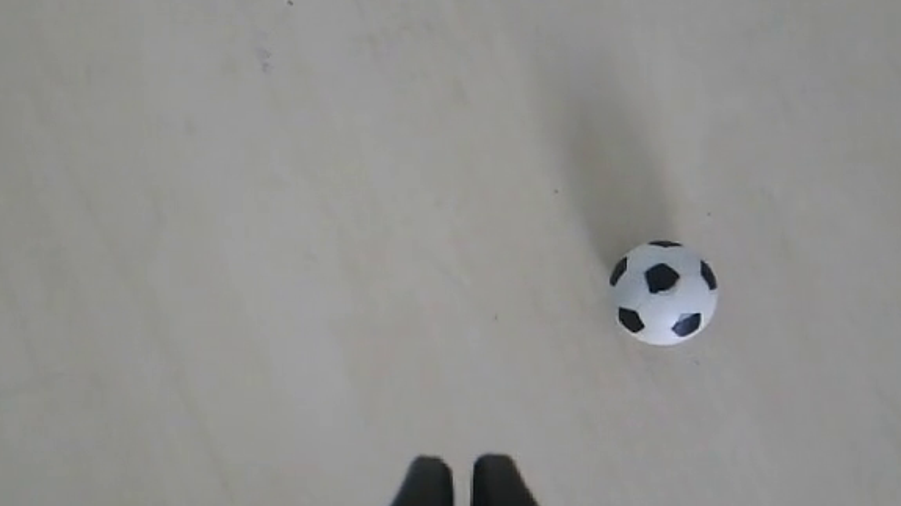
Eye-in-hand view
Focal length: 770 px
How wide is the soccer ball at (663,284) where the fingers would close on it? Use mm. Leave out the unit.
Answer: 31
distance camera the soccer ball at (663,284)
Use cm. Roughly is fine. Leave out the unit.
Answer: 24
